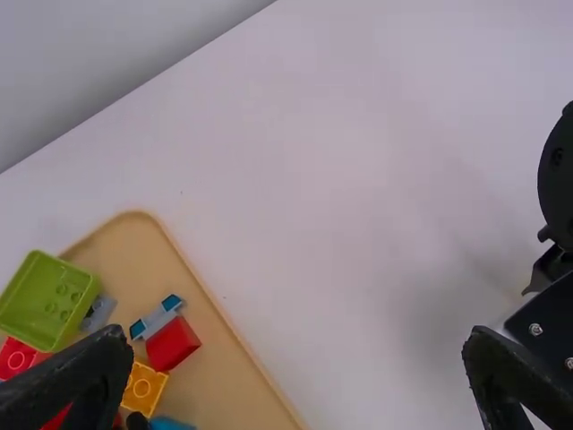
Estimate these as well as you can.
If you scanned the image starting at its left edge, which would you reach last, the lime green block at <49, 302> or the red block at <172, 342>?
The red block
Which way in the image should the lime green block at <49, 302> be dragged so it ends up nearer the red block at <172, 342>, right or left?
Right
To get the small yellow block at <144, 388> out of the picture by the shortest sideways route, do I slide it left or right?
Left
